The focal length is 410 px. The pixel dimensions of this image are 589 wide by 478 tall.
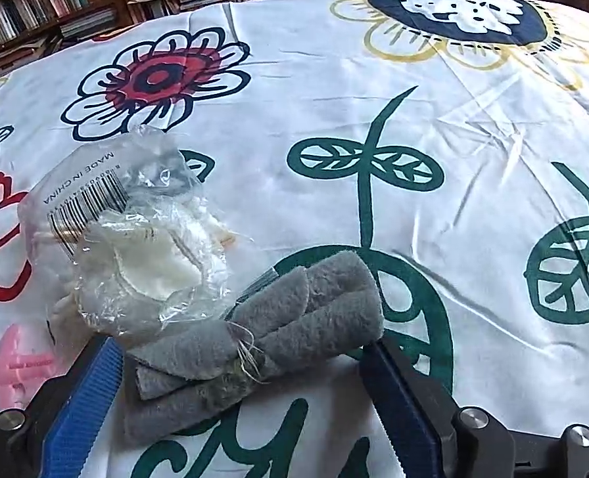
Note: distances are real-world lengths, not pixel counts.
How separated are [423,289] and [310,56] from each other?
183mm

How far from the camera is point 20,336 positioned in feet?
0.457

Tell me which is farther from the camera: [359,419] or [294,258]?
[294,258]

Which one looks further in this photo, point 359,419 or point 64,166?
point 64,166

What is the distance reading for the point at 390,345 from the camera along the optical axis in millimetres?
106

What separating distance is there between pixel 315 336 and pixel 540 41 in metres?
0.289

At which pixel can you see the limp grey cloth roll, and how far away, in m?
[262,339], 0.113 m

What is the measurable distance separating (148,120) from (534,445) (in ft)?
0.790

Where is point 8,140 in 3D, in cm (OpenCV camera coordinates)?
(-22.0, -7.7, 25.1)

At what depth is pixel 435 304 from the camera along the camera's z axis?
13.2cm

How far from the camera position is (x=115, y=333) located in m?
0.113

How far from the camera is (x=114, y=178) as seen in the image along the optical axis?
14.6cm

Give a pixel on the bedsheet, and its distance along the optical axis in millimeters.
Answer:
[505, 136], 180 millimeters

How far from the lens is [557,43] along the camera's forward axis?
243 millimetres

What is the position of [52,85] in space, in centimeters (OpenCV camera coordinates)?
(-21.7, -14.2, 30.2)

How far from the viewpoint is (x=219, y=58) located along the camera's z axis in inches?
10.50

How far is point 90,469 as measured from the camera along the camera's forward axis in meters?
0.106

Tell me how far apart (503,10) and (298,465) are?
359 mm

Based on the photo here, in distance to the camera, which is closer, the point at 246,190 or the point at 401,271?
the point at 401,271
